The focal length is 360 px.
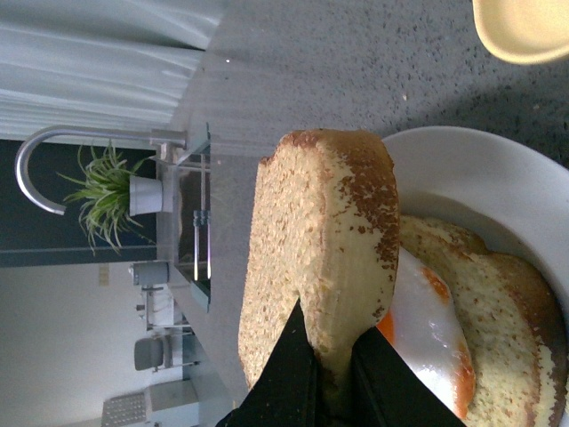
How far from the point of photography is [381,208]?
72mm

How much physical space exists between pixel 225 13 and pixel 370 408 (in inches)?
26.09

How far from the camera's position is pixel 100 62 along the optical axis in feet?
2.591

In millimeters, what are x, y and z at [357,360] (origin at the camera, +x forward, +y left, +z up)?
(70, -14, -28)

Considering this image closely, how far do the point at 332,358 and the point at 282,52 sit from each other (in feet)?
1.196

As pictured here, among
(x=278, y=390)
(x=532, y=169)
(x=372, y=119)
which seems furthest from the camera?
(x=372, y=119)

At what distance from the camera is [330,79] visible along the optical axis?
0.930 feet

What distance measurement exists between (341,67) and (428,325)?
20.7 centimetres

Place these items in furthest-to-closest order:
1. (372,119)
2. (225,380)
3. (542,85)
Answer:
(225,380) > (372,119) > (542,85)

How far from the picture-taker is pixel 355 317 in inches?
2.89

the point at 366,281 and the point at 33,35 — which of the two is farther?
the point at 33,35

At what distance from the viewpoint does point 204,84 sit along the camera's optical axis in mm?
778

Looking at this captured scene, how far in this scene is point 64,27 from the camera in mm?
639

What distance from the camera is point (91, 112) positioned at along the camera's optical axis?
1.141m

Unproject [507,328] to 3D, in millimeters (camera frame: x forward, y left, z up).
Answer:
(118, -75, -37)

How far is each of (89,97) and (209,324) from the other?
2.449 ft

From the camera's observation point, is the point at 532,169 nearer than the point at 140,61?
Yes

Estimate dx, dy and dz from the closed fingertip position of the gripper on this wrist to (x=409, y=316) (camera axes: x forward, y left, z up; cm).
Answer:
(3.2, -3.9, -1.4)

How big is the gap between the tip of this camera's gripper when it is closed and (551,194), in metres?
0.079

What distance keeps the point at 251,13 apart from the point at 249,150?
0.182 m

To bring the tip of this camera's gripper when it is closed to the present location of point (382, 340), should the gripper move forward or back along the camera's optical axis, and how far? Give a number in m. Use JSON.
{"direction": "back", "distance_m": 0.025}

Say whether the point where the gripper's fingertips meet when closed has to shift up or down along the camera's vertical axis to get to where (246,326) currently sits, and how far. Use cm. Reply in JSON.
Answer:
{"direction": "down", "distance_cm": 2.9}

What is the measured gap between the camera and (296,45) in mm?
342

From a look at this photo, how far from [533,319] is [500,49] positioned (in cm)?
9.9

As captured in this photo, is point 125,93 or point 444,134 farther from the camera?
point 125,93

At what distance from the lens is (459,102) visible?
0.554ft

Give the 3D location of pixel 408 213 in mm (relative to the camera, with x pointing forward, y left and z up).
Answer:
(174, -61, 2)
